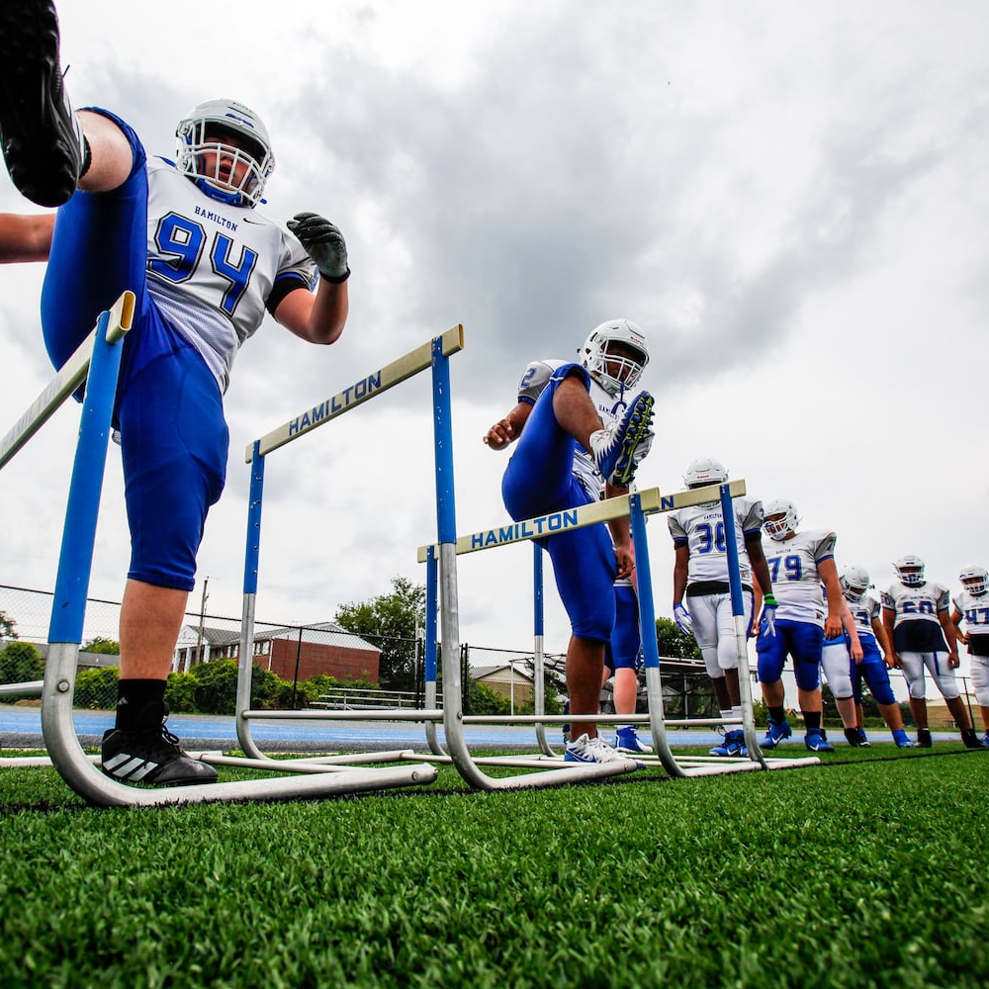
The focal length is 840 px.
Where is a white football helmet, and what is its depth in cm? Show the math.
Location: (224, 150)
Opposite edges: (194, 109), (260, 201)
Size in pixels = sqrt((260 - 194)^2 + (201 - 109)^2) = 113 px
Physical size ≈ 32.1 cm
Depth = focal length * physical size / size in pixels = 840 * 32.1 / 113 = 238.6 cm
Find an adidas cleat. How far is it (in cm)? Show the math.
Location: (150, 758)
Opposite edges: (102, 746), (216, 775)
Size in pixels = sqrt((216 - 102)^2 + (775 - 746)^2) = 118 px
Physical size ≈ 26.7 cm
Depth = focal length * physical size / size in pixels = 840 * 26.7 / 118 = 190.1 cm
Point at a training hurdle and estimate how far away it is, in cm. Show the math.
Location: (75, 608)
Opposite edges: (17, 421), (164, 799)
Size in pixels = sqrt((164 - 17)^2 + (799 - 421)^2) = 406 px
Physical size ≈ 80.3 cm
Depth = focal length * physical size / size in pixels = 840 * 80.3 / 406 = 166.1 cm
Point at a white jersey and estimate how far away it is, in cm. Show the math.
Location: (215, 264)
Opposite edges: (158, 157), (250, 335)
Size in pixels = sqrt((250 - 158)^2 + (335 - 157)^2) = 200 px
Physical size ≈ 54.2 cm
Depth = focal length * physical size / size in pixels = 840 * 54.2 / 200 = 227.6 cm
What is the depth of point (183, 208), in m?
2.24
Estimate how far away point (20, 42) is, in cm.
142.2
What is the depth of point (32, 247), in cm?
209.9
